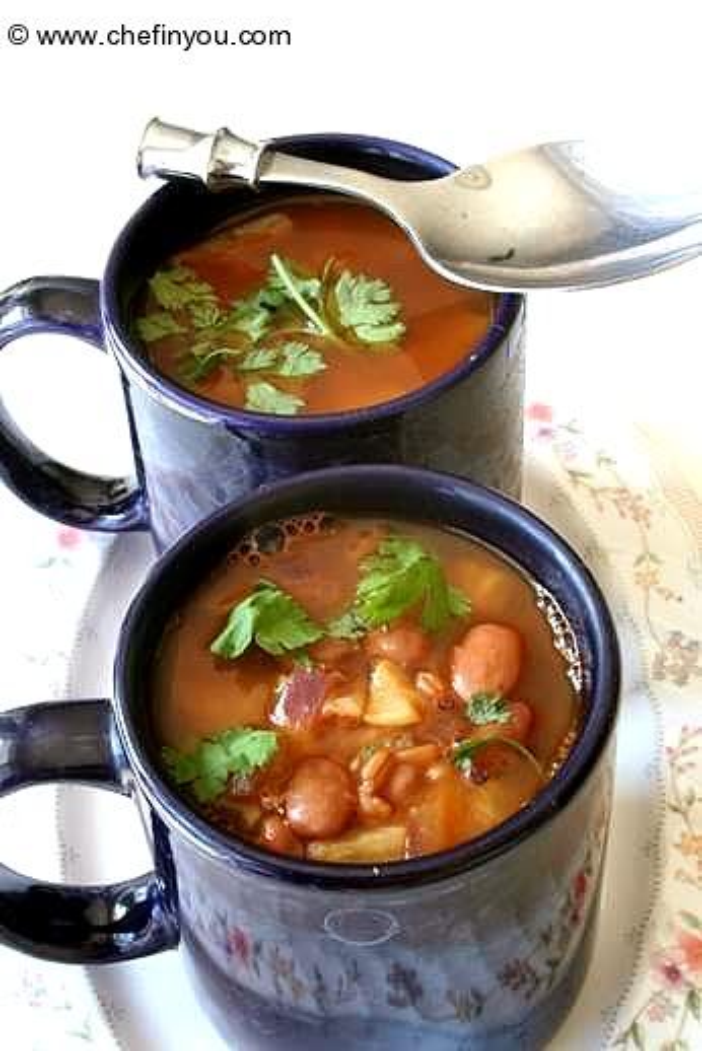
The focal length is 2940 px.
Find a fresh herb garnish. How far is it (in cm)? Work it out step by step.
Location: (404, 587)
Opposite edges: (360, 583), (467, 599)
Size in the image = sqrt((467 - 360)^2 + (599 - 583)^2) = 108 px
Real size: about 1.9 cm
Distance = focal length * real size / size in the image = 2940 * 1.9 / 108 = 51.7 cm
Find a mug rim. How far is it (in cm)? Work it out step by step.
Location: (423, 863)
Opposite edges: (118, 721), (617, 648)
Size in the image = sqrt((617 - 118)^2 + (721 - 648)^2) = 504 px
Real size: about 8.0 cm
Distance = focal length * real size / size in the image = 2940 * 8.0 / 504 = 46.7 cm
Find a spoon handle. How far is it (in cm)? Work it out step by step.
Location: (246, 163)
Opposite edges: (141, 147), (396, 189)
Size in the image = sqrt((396 - 141)^2 + (189 - 147)^2) = 258 px
Real size: about 5.1 cm
Distance = focal length * real size / size in the image = 2940 * 5.1 / 258 = 58.1 cm
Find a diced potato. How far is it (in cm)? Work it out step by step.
Location: (362, 847)
Opposite edges: (307, 853), (404, 841)
Size in the image = sqrt((404 - 307)^2 + (853 - 841)^2) = 98 px
Real size: about 1.6 cm
Distance = focal length * real size / size in the image = 2940 * 1.6 / 98 = 48.0 cm
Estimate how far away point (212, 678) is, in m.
0.497
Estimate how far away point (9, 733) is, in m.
0.483
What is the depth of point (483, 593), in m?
0.507
